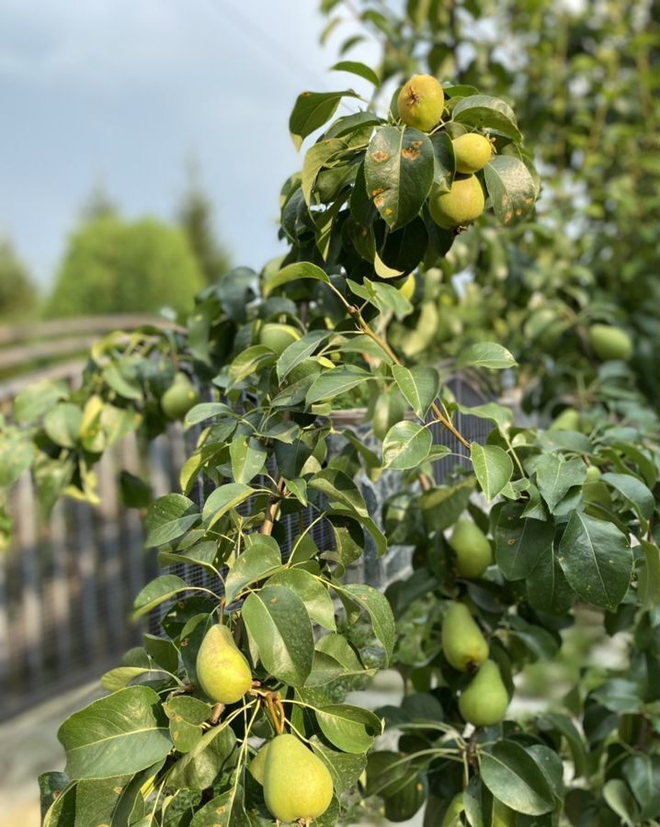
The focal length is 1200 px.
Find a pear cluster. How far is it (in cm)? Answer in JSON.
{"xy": [464, 146], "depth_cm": 106.9}
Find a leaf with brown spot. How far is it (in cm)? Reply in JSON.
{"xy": [399, 173], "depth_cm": 102.5}
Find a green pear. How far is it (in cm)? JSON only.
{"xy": [295, 781], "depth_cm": 92.6}
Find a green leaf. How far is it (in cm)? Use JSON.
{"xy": [115, 735], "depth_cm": 95.2}
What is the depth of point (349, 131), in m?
1.096
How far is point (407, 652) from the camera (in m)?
1.415
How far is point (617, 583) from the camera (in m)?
1.051
